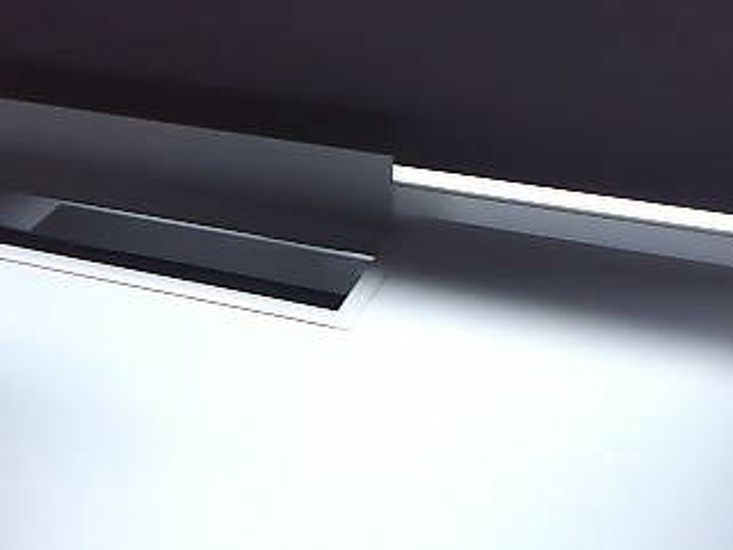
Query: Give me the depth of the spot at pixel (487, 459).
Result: 54.3 cm
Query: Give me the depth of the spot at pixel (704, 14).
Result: 58.6 cm
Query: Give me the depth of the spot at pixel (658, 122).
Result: 63.8 cm
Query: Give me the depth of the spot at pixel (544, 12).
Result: 62.4 cm
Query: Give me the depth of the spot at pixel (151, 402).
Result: 60.5 cm
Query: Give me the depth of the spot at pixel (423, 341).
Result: 62.4 cm
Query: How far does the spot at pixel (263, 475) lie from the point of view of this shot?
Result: 55.1 cm
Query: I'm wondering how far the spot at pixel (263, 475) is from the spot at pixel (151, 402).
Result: 9.4 cm
